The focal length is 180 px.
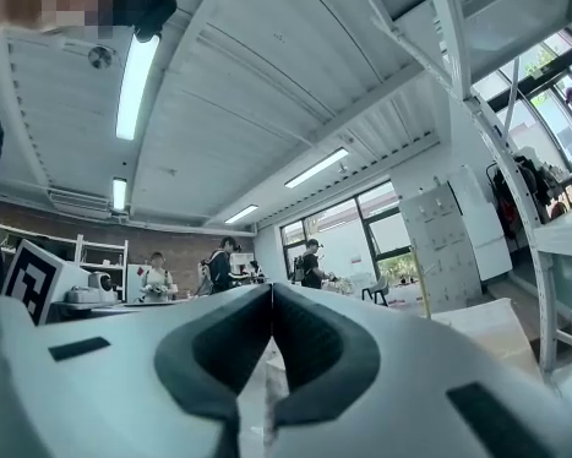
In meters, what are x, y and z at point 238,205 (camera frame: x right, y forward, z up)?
(-1.189, 4.471, 0.579)

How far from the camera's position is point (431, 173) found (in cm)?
292.6

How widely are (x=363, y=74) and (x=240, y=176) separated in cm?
257.1

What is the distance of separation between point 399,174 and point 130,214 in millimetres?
6057

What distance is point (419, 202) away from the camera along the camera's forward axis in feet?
9.026

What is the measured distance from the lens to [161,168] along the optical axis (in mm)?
2548

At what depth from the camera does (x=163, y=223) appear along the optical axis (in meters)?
4.286

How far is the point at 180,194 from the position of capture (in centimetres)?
345.4

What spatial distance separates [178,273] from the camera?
171.64 inches

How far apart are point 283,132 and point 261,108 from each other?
549 mm

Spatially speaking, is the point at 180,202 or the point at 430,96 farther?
the point at 180,202

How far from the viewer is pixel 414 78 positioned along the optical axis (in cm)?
143.7

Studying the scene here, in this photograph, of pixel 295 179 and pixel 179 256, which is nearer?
pixel 295 179

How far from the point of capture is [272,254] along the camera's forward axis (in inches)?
213.94

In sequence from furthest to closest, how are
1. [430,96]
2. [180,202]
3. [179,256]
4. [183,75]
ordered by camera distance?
[179,256], [180,202], [430,96], [183,75]

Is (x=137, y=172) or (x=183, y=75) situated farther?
(x=137, y=172)

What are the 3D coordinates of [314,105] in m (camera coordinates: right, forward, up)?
(0.378, 1.976, 1.516)

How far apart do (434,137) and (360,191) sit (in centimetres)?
198.5

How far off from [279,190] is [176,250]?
313.3 cm

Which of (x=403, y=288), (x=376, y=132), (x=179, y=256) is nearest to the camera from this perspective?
(x=376, y=132)

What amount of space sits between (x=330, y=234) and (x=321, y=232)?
27.0 centimetres

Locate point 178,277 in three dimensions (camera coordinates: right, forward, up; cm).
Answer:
(-272.7, 434.0, -132.8)

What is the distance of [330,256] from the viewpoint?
482.4cm
